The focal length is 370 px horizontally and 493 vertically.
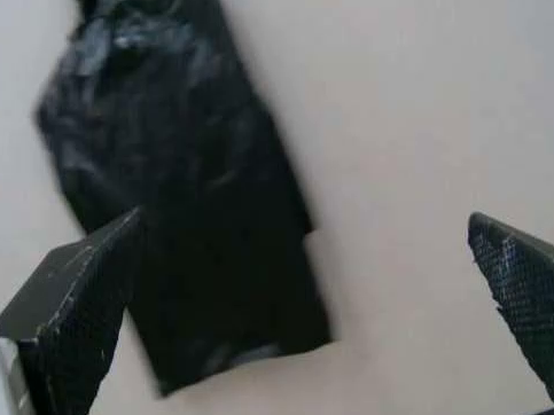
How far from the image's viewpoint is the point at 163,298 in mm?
564

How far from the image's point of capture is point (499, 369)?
21.79 inches

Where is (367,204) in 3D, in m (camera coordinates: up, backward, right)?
(0.003, -0.522, 0.126)

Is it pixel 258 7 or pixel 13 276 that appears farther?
pixel 13 276

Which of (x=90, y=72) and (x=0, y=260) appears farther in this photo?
(x=0, y=260)

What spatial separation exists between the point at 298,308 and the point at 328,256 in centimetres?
8.1

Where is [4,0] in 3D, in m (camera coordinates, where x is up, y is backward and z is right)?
(0.225, -0.520, -0.396)

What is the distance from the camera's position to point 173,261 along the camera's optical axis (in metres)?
0.54

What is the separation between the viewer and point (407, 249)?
20.83 inches

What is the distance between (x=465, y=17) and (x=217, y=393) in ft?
1.85

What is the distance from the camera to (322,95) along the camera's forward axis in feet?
1.63

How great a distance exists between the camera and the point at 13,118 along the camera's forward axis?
56.5 centimetres

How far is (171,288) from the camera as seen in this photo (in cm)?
55.6

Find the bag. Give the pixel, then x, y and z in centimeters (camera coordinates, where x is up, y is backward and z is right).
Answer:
[177,198], at (0.9, -51.7, -14.0)

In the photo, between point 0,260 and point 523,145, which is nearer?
point 523,145

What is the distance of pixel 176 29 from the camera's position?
0.47m

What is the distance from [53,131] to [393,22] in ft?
1.58

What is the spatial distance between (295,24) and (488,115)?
10.16 inches
